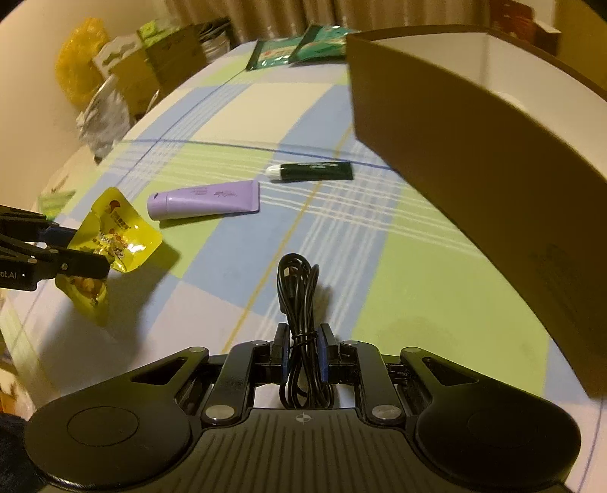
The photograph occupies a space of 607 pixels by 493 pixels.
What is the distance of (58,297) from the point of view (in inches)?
10.42

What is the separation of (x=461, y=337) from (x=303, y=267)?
12.1 cm

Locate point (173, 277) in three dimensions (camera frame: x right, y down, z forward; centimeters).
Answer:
(-10.9, 1.3, 24.1)

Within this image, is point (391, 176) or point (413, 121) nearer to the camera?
point (413, 121)

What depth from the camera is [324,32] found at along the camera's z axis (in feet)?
1.333

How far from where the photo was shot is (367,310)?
0.628ft

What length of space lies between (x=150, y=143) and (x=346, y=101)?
313 mm

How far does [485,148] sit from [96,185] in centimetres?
50.6

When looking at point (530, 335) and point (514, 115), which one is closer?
point (514, 115)

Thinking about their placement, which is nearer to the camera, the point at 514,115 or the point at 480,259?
the point at 514,115

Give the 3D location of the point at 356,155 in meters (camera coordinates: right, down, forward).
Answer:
(0.064, -0.111, 0.273)

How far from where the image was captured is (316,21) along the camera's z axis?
93.2 centimetres

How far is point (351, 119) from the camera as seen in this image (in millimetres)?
308

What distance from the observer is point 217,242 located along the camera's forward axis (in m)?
0.251

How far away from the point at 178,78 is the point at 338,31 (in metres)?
0.819

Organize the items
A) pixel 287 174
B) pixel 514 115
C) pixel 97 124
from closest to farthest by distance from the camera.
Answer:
1. pixel 514 115
2. pixel 287 174
3. pixel 97 124

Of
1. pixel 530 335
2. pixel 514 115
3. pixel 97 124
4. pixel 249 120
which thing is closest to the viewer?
pixel 514 115

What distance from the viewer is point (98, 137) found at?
855 mm

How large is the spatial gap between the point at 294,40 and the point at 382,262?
20.80 inches

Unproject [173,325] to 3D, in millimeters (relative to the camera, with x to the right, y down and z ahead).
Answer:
(-99, 51, 214)

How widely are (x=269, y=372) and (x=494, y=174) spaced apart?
0.551 ft

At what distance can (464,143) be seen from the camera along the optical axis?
150 millimetres

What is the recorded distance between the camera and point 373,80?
19.4 cm
